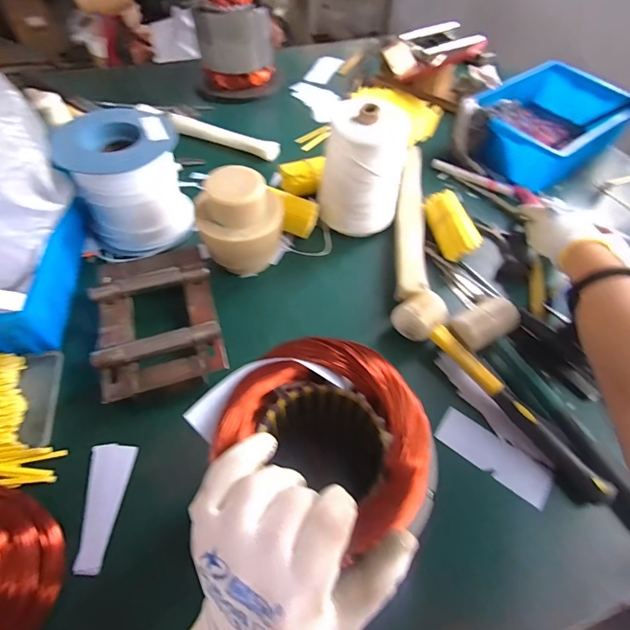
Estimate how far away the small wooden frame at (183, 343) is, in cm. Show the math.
Edge pixels: (139, 259), (165, 389)
Physical size ≈ 16.0 cm
Size in pixels = √((165 - 139)² + (389 - 259)²) = 133 px
Focal length ≈ 380 px
Depth = focal length × physical size / size in pixels = 380 × 16.0 / 133 = 45.7 cm
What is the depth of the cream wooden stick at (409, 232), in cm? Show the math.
Edge pixels: (408, 148), (412, 295)
Physical size ≈ 22.7 cm
Size in pixels = √((412 - 408)² + (295 - 148)²) = 147 px
Depth = focal length × physical size / size in pixels = 380 × 22.7 / 147 = 58.7 cm
